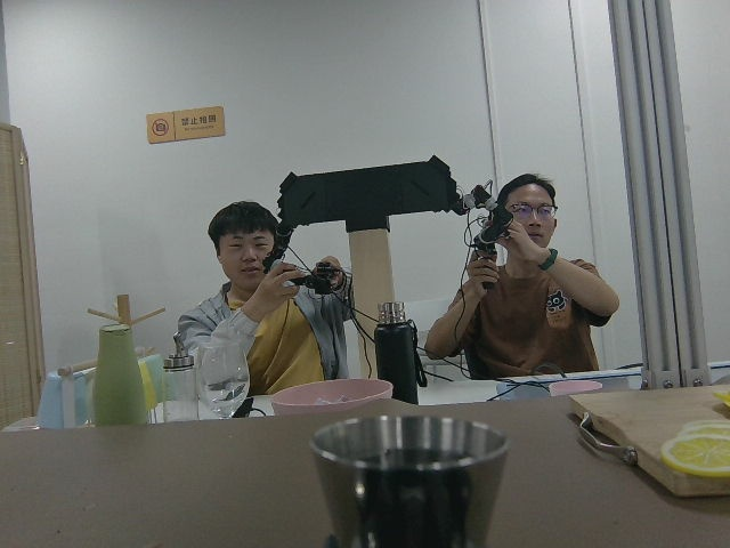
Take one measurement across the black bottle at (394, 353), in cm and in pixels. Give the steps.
Real size ≈ 6.8 cm
Endpoints: (376, 354), (414, 352)
Size in the image = √((414 - 376)² + (354 - 352)²) = 38 px
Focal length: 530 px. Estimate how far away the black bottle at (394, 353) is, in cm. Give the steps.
Depth = focal length × real size / size in the image = 530 × 6.8 / 38 = 94.8 cm
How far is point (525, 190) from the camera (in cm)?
159.3
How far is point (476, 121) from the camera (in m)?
2.58
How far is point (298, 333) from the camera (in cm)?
166.2
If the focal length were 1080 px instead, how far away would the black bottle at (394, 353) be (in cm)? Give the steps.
Depth = focal length × real size / size in the image = 1080 × 6.8 / 38 = 193.3 cm
